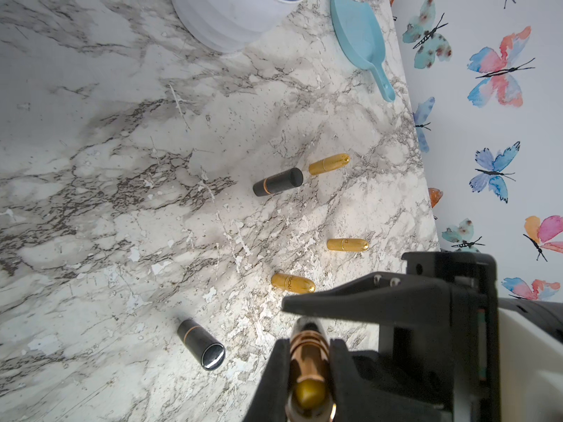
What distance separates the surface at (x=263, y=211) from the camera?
around 0.319 meters

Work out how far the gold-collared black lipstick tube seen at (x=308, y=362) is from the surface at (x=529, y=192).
around 0.754 meters

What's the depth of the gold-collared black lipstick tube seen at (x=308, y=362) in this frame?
around 0.079 meters

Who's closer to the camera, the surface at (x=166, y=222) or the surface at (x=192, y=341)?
the surface at (x=192, y=341)

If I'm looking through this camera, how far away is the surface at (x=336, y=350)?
around 0.078 meters

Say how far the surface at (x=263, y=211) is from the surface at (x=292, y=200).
around 0.054 meters

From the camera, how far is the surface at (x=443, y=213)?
around 0.690 meters

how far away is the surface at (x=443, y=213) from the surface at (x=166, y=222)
around 0.759 meters

